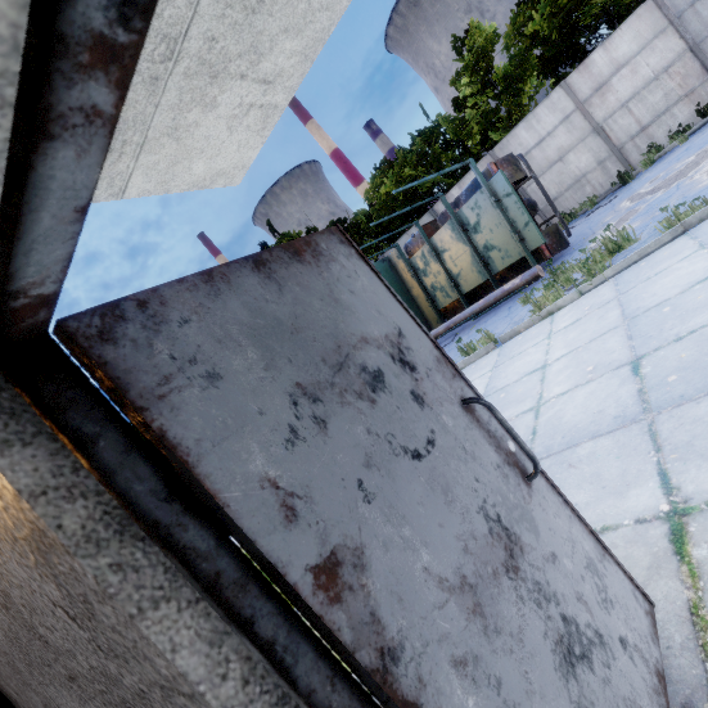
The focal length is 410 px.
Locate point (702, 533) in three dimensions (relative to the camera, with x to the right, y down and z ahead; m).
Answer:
(1.73, 0.90, 2.03)

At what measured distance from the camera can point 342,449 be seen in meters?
1.11

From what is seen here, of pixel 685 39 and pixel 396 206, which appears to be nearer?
pixel 685 39

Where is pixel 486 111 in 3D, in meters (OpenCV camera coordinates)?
(4.73, -8.67, 14.78)

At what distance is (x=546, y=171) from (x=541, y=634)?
16.2 meters

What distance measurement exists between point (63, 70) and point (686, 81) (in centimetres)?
1706

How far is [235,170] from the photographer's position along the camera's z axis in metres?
2.11

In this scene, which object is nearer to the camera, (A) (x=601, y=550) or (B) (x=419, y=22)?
(A) (x=601, y=550)

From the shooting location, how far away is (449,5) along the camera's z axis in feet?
244

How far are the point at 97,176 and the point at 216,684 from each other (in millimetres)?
854

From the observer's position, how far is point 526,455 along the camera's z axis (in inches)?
69.5

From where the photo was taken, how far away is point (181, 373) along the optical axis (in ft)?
3.01

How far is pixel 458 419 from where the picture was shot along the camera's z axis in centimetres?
156

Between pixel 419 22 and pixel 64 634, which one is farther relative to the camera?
pixel 419 22

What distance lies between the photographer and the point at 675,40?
11781 millimetres

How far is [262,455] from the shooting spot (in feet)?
3.09

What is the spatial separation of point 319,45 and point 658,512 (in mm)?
2939

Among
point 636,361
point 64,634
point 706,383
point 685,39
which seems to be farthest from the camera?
point 685,39

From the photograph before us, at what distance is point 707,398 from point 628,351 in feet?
4.45

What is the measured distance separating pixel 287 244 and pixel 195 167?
2.57 feet

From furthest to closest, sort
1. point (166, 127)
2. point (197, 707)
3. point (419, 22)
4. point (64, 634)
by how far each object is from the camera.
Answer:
point (419, 22)
point (166, 127)
point (64, 634)
point (197, 707)

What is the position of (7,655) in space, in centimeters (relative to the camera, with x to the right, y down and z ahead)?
(-137, 120, 162)

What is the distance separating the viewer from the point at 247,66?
1559mm
